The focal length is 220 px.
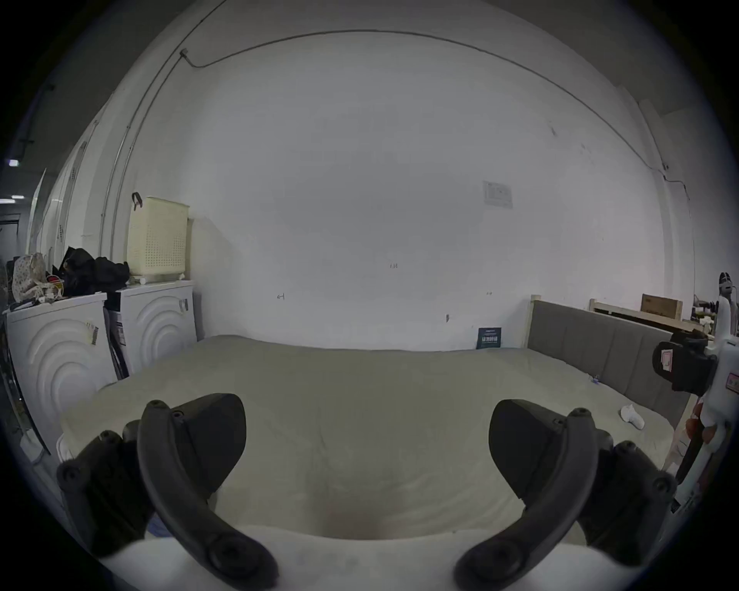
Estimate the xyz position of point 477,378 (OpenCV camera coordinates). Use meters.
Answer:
(0.459, 0.352, 0.817)

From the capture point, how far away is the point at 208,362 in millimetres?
783

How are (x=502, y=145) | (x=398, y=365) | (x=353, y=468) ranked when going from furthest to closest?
1. (x=502, y=145)
2. (x=398, y=365)
3. (x=353, y=468)

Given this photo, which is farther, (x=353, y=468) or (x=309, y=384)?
(x=309, y=384)

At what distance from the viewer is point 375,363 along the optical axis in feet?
3.28

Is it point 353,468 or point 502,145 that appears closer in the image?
point 353,468

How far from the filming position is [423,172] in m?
1.15

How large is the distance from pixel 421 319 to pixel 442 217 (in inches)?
24.13

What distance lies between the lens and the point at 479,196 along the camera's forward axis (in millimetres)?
1163

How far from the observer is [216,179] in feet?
3.70

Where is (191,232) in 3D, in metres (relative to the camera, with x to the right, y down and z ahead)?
(-1.268, -0.453, 1.168)

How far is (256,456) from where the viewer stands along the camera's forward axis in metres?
0.37

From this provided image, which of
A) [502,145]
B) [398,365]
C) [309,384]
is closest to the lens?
[309,384]

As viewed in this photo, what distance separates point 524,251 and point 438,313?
0.74m

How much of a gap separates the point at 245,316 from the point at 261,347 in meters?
0.29

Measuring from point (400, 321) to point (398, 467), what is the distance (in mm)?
888

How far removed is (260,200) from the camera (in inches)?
45.50

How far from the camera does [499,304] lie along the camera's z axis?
123.9cm

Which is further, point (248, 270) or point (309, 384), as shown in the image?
point (248, 270)

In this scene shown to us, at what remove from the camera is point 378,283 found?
1.22 metres

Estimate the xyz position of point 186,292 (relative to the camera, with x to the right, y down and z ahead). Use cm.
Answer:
(-111.9, -2.5, 102.5)

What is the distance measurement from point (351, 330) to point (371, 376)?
416 millimetres

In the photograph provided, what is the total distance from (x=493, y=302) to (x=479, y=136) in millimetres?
1137
